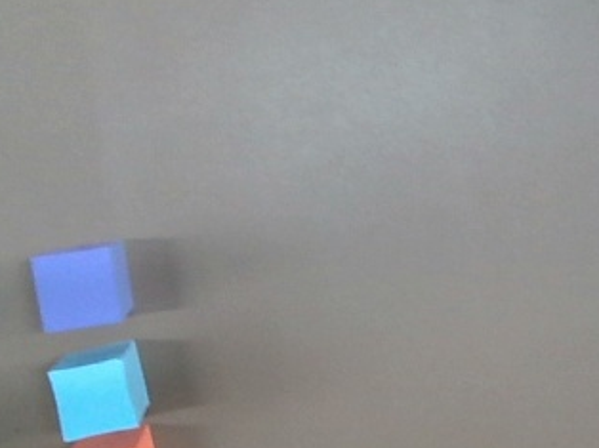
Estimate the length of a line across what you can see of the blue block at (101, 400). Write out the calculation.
Physical size ~ 6.9 cm
Opposite edges: (90, 349), (108, 431)
Size in the image = sqrt((108 - 90)**2 + (431 - 349)**2) = 84 px
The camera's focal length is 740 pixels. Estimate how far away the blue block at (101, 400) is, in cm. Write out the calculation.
Depth = focal length * physical size / size in the image = 740 * 6.9 / 84 = 60.8 cm
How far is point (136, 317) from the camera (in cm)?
63.8
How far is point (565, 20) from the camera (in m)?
0.64
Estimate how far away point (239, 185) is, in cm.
63.1
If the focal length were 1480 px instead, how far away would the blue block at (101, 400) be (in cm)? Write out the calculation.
Depth = focal length * physical size / size in the image = 1480 * 6.9 / 84 = 121.6 cm
